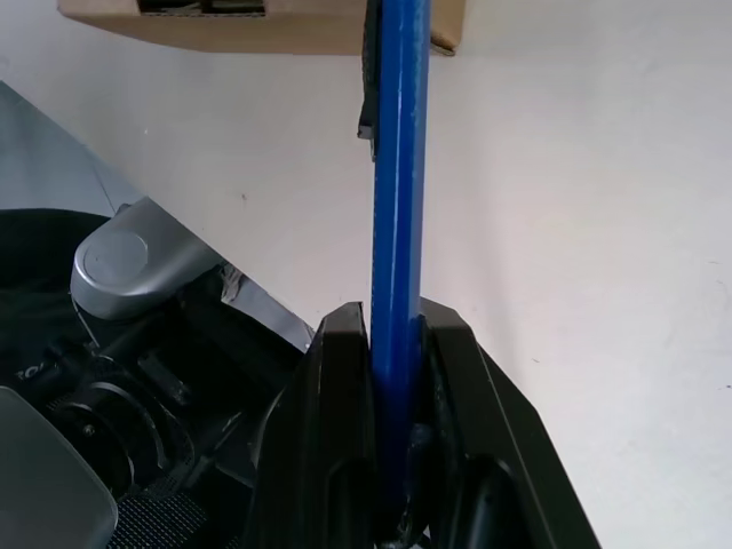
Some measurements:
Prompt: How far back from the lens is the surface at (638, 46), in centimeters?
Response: 12.4

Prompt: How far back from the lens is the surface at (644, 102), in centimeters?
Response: 12.8

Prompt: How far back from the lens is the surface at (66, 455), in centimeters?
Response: 24.3

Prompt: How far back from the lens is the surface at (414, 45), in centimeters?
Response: 6.7

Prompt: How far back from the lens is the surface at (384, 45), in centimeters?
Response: 6.7

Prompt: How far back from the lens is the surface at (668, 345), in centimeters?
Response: 14.7

